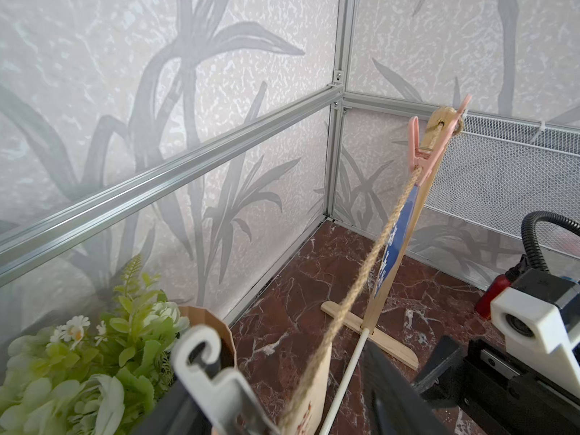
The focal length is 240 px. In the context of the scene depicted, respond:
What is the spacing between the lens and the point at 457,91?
0.532m

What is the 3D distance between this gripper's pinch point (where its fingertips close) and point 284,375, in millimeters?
476

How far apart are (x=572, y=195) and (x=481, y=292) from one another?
0.907 feet

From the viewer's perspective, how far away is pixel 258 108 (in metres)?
0.471

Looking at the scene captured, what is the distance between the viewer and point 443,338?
24.5 centimetres

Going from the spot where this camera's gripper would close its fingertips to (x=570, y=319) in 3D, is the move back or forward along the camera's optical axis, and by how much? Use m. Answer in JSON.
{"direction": "forward", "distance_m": 0.065}

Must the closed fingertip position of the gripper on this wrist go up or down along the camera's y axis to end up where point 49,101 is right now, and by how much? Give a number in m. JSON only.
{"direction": "up", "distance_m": 0.156}

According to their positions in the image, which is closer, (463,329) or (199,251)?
(199,251)

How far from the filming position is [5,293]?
260 millimetres

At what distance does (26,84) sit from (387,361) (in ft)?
1.133

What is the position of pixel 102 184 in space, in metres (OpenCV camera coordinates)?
(-0.230, -0.038, 0.299)

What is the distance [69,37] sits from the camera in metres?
0.235

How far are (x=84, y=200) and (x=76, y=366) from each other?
0.159m

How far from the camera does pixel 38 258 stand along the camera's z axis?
0.797 ft

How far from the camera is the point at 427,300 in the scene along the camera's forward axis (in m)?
0.621

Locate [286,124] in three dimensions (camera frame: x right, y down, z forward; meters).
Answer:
(-0.008, -0.185, 0.517)

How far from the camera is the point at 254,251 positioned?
634 mm

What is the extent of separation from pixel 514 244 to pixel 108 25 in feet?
2.873

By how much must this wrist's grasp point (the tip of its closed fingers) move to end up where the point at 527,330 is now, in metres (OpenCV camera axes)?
(0.167, 0.025, 0.075)

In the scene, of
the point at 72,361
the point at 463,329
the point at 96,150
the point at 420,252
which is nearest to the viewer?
the point at 72,361

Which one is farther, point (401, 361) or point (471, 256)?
point (471, 256)

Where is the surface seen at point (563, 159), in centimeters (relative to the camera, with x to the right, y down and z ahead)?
(53.1, -10.5, 47.0)

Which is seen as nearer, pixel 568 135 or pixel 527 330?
pixel 527 330

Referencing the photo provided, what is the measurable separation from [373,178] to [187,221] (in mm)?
558

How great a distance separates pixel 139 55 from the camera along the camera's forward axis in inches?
11.23

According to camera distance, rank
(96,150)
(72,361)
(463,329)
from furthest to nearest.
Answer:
(463,329)
(96,150)
(72,361)

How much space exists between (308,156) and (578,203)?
58.2cm
